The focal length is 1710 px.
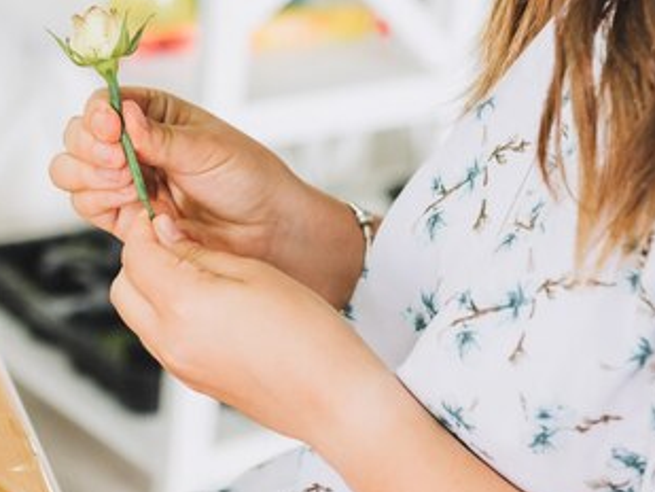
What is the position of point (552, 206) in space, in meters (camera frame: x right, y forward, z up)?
(0.12, 0.91, 0.02)

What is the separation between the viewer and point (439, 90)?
2.28 metres

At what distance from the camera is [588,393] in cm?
87

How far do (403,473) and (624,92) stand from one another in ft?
0.74

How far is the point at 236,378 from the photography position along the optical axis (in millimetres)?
920

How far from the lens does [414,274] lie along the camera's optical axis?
1.07 metres

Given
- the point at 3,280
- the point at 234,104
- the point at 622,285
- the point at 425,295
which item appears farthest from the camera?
the point at 3,280

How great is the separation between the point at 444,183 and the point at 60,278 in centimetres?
149

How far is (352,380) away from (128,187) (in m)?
0.23

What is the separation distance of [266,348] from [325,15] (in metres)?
1.44

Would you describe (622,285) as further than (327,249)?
No

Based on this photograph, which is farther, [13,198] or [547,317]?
[13,198]

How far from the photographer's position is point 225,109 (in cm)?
200

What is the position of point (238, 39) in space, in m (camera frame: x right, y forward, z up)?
(-0.10, 1.98, 0.24)

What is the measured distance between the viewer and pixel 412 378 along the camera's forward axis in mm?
938

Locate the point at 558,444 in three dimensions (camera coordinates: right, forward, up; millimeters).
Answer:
(119, 889, -102)

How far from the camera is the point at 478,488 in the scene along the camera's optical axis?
889mm

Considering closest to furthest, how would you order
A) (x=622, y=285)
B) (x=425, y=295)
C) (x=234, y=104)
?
(x=622, y=285) < (x=425, y=295) < (x=234, y=104)

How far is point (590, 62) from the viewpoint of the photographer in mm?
860

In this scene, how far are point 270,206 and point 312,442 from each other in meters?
0.28

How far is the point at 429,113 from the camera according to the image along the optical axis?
7.50ft

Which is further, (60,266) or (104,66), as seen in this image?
(60,266)

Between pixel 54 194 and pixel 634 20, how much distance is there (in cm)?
192
